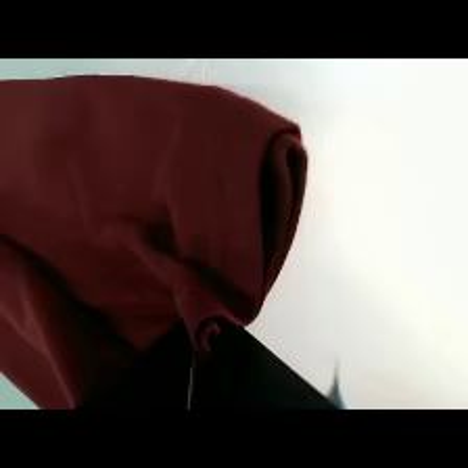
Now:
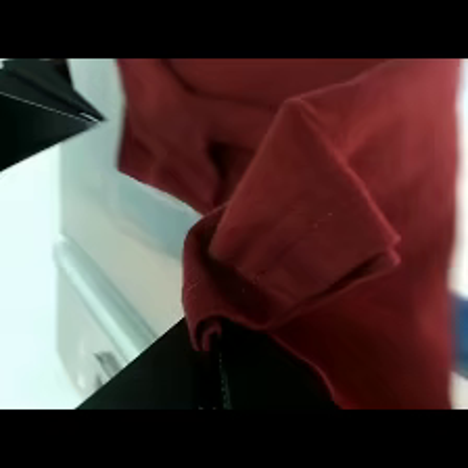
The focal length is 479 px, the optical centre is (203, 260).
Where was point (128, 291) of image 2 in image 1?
out of view
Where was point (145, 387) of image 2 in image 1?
on the gripper
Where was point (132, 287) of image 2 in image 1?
out of view
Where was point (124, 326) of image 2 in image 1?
out of view
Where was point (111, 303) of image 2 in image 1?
out of view
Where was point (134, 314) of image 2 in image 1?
out of view
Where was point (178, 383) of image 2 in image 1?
on the gripper
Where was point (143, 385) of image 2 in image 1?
on the gripper
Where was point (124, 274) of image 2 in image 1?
out of view
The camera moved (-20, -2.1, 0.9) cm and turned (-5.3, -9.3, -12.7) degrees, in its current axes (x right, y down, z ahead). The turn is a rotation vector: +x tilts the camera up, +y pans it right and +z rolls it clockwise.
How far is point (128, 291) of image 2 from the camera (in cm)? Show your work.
Match in image 1: out of view, so can't triangulate
Depth ≈ 78.8 cm
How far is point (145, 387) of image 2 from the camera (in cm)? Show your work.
Match in image 1: it moves with the camera, so can't triangulate
Depth ≈ 13.0 cm
